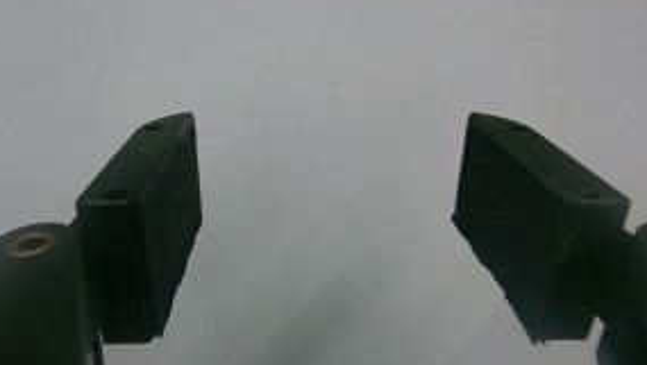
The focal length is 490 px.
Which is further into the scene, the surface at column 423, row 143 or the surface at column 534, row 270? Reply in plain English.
My answer is the surface at column 423, row 143.
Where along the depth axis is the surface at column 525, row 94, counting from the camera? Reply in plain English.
It's 19.9cm away.
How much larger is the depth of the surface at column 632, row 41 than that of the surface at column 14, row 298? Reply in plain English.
15.9cm farther.
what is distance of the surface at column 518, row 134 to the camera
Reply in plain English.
9.6cm or so.
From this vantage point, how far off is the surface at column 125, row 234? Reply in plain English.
It's 7.3cm away.
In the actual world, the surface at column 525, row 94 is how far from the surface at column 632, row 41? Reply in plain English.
Estimated: 6.5cm.
